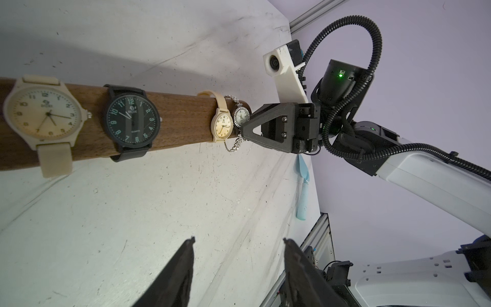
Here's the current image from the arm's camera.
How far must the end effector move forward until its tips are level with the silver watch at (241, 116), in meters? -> 0.167 m
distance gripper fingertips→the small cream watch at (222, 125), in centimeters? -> 14.2 cm
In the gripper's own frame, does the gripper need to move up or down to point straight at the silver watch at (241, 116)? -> Up
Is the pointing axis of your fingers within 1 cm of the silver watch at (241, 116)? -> No
